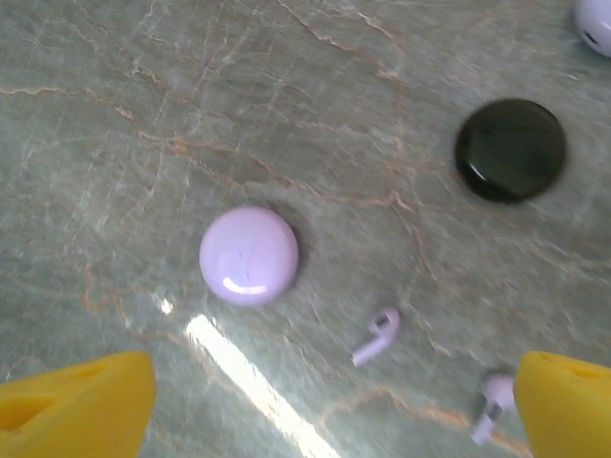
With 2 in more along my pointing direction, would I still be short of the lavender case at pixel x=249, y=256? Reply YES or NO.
YES
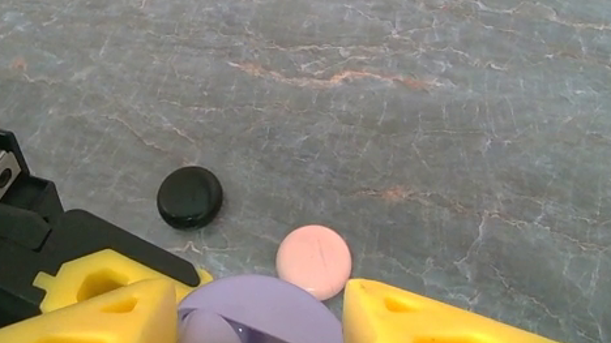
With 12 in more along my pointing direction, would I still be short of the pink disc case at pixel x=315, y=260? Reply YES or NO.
NO
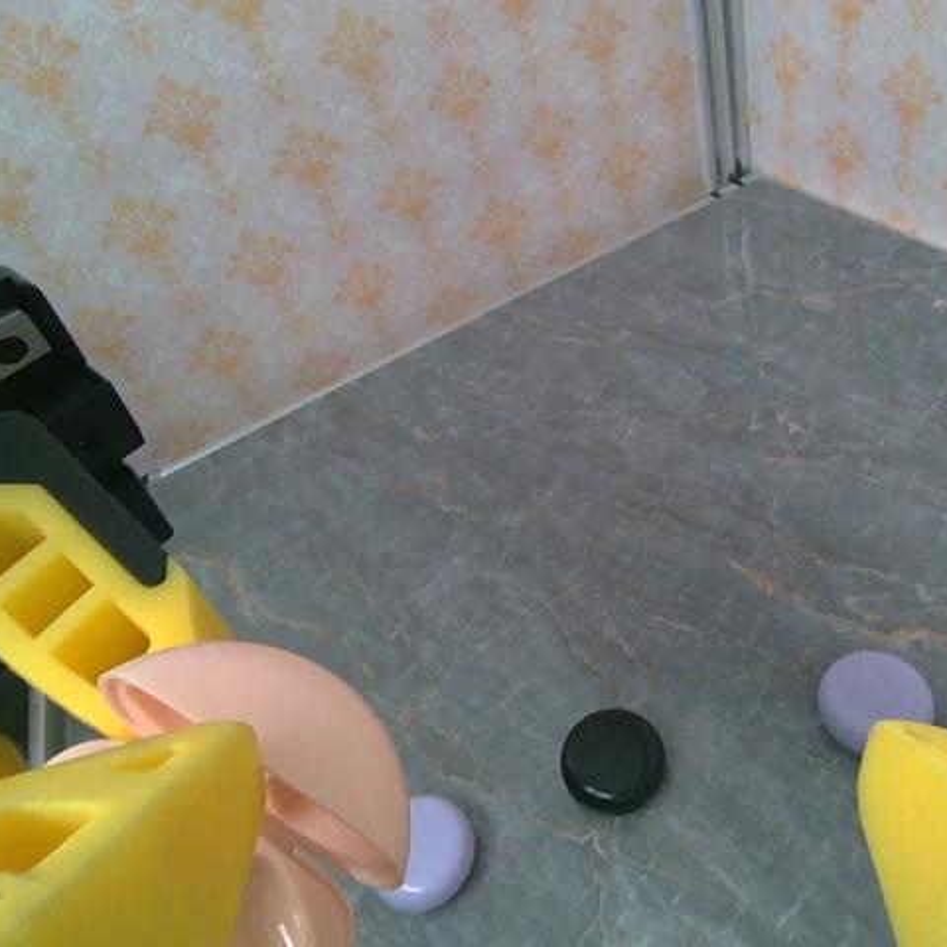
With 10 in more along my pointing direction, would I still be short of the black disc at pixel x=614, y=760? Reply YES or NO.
NO
